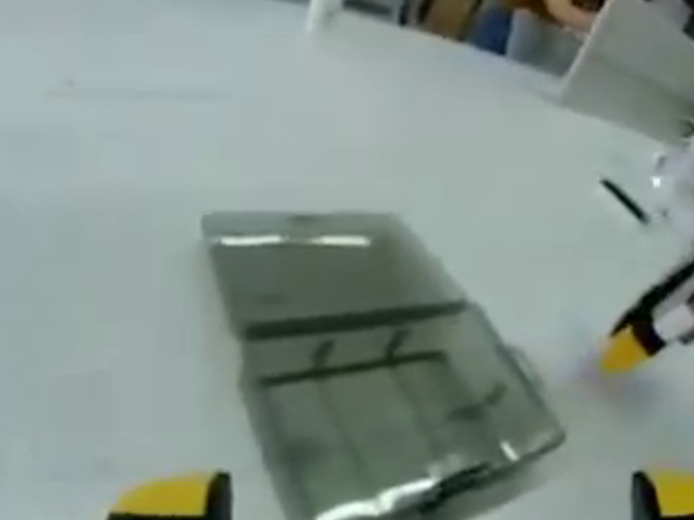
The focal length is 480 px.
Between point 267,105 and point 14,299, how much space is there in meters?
0.386

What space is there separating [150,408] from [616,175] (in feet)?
2.931

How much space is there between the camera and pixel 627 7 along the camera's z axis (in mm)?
929

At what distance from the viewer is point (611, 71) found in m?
1.063

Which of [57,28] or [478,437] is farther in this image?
[57,28]

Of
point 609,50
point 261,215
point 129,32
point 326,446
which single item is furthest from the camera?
point 609,50

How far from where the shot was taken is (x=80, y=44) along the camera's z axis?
568 millimetres

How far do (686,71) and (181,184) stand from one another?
1488 millimetres

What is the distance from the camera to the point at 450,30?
4097 mm

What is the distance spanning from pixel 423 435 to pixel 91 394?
7.93 inches

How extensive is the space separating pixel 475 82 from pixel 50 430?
3.235 ft

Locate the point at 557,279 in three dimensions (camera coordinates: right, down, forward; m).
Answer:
(0.217, 0.019, 0.465)

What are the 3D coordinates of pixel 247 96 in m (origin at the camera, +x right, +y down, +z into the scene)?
(-0.128, -0.201, 0.567)

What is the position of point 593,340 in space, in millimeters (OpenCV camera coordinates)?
(229, 76, 404)

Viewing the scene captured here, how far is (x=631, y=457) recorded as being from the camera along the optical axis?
30.4cm

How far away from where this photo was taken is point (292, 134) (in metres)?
0.524

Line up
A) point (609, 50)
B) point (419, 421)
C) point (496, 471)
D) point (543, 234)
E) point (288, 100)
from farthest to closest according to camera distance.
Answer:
point (609, 50), point (288, 100), point (543, 234), point (419, 421), point (496, 471)

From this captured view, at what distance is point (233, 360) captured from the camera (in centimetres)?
28.7

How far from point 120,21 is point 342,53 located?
0.403 m

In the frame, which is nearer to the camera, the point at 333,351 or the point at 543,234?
the point at 333,351

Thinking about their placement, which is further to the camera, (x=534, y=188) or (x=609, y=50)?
(x=609, y=50)

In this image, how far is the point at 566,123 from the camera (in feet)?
3.221

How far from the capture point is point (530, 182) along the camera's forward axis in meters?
0.633
